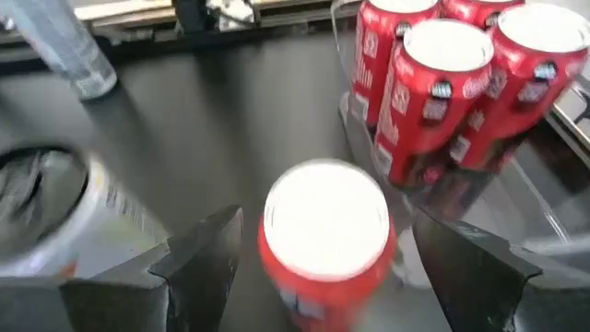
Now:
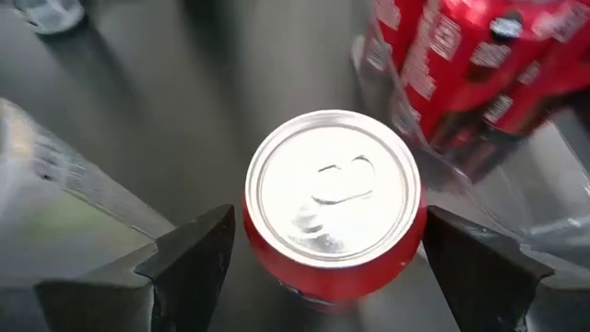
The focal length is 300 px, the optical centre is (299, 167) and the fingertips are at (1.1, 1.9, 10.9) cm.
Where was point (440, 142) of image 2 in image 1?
[415, 179]
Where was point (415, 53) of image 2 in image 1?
[384, 107]
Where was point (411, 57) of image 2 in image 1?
[382, 111]
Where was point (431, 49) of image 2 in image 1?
[392, 106]
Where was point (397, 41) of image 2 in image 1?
[373, 98]
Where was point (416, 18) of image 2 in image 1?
[385, 81]
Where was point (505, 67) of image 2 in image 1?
[447, 119]
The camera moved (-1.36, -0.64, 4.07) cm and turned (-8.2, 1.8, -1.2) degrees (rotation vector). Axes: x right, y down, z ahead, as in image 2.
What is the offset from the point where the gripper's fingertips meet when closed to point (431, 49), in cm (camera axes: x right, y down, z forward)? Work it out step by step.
In image 1: (392, 106)
Lens distortion: small
Corrected for the turn = (392, 106) rotated by (8.2, -1.8, 1.2) degrees = (387, 62)
Parallax in x = 387 - 431 = -44 px
Pixels from centre = 387 - 299 = 88 px
Depth = (focal length × move right - pixels from centre × move ahead) / parallax = (300 × (-1.36) - 88 × 4.07) / (-44) = (-408 - 358.16) / (-44) = -766.16 / (-44) = 17.4 cm
Right of the camera = (x - centre x) × depth / focal length = (431 - 299) × 17.4 / 300 = 7.7 cm
Down from the camera = (y - centre y) × depth / focal length = (49 - 167) × 17.4 / 300 = -6.8 cm
Offset = (right, down, depth) - fingertips = (7.7, -6.8, 17.4) - (1.1, 1.9, 10.9) = (6.6, -8.7, 6.5) cm
Between the fingers? no
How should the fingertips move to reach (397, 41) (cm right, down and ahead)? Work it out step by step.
In image 1: (373, 98)
Lens distortion: small
Corrected for the turn = (373, 98) rotated by (8.2, -1.8, 1.2) degrees = (368, 53)
Parallax in x = 368 - 397 = -29 px
Pixels from centre = 368 - 299 = 69 px
Depth = (focal length × move right - pixels from centre × move ahead) / parallax = (300 × (-1.36) - 69 × 4.07) / (-29) = (-408 - 280.83) / (-29) = -688.83 / (-29) = 23.8 cm
Right of the camera = (x - centre x) × depth / focal length = (397 - 299) × 23.8 / 300 = 7.8 cm
Down from the camera = (y - centre y) × depth / focal length = (41 - 167) × 23.8 / 300 = -10.0 cm
Offset = (right, down, depth) - fingertips = (7.8, -10.0, 23.8) - (1.1, 1.9, 10.9) = (6.7, -11.9, 12.9) cm
Between the fingers? no
